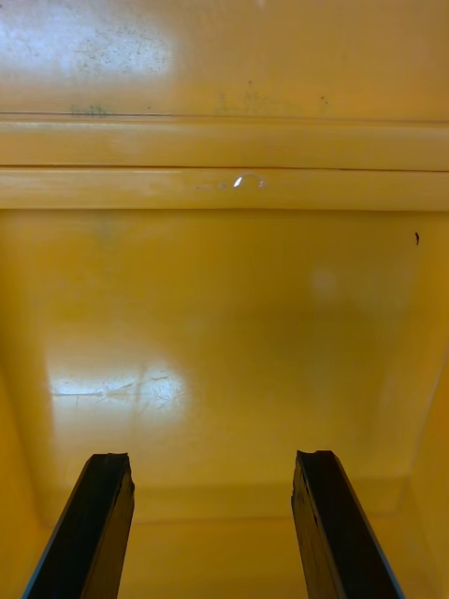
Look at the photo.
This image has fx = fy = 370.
- Depth to the bare yellow bin at (225, 309), please. In centimetres, please.
= 23.1
- At what distance from the camera does the spot at pixel (273, 302) appear, in centimetres?
= 23.2
- How far away from the viewer does the spot at pixel (26, 250) sit, in centimetres?
= 21.1
- What is the distance between the bare yellow bin at (225, 309) and the spot at pixel (273, 302), measured point to point, in centimetres?
= 3.0
- how far is it the spot at pixel (84, 416) to the spot at pixel (418, 82)
In centimetres, please.
= 28.7
- If you stretched a string from the spot at pixel (26, 250) straight to the spot at pixel (14, 281), how long would it be, in centimetres?
= 2.2
- How far are the spot at pixel (94, 172) and the spot at pixel (255, 177) from each other, in centimetres?
= 6.0
- Along the viewing direction, how far away is the spot at pixel (418, 82), in centimetres?
= 18.6
